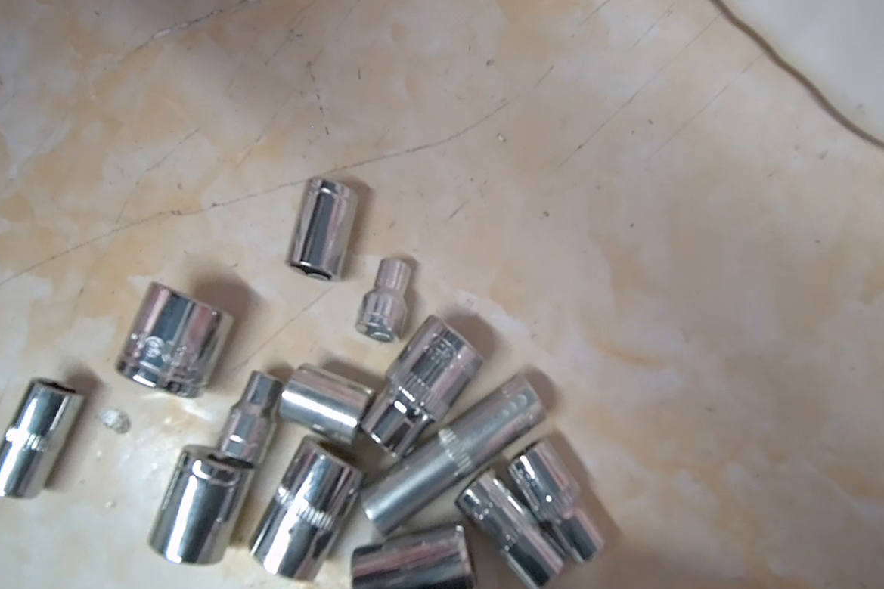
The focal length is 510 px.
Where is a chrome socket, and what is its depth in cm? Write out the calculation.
Position in the image: (433, 370)
Edges: (377, 443), (460, 334)
Span in pixels = sqrt((460 - 377)^2 + (443 - 334)^2) = 137 px
Actual span ≈ 3.0 cm
Depth = focal length * actual span / span in pixels = 510 * 3.0 / 137 = 11.2 cm
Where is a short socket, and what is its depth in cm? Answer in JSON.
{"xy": [40, 427], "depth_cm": 12.1}
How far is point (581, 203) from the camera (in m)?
0.13
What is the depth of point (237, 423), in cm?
12.0
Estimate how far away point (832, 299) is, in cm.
12.5
